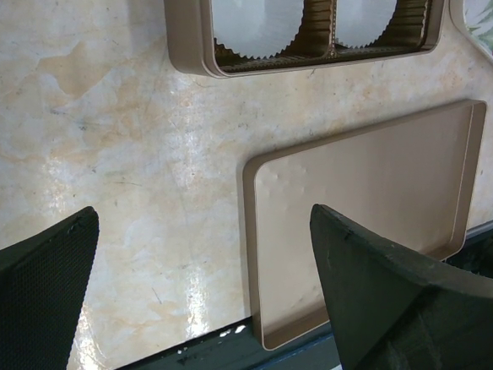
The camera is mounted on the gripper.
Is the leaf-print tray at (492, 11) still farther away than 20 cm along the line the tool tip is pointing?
Yes
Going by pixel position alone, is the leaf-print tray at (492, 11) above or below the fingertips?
Above
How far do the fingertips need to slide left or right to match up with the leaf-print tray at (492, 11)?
Right: 30.6 cm
